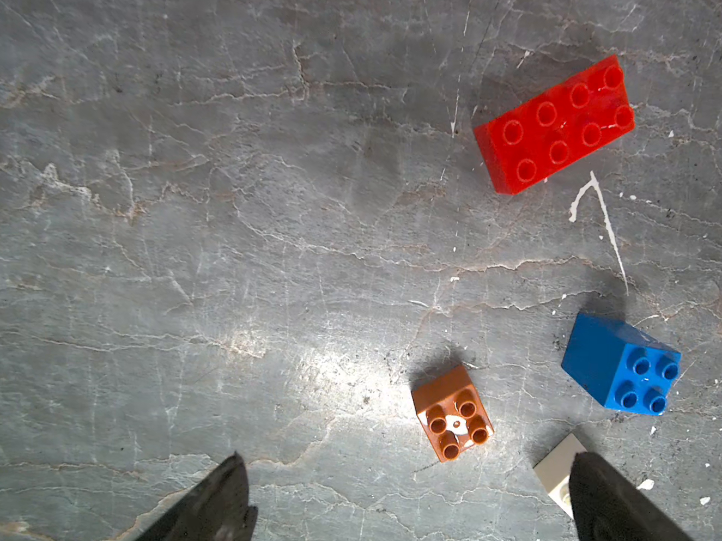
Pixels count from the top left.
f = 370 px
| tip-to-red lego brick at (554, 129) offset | 6.1 centimetres to the right, 6.8 centimetres up, 10.9 centimetres forward |
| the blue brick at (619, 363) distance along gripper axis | 7.1 centimetres |
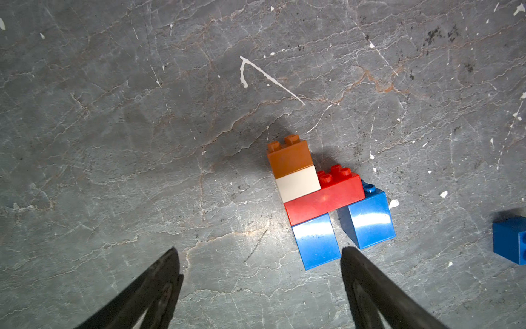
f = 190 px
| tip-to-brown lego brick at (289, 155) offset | 2.0 centimetres to the right, 2.7 centimetres up, 6.3 centimetres forward |
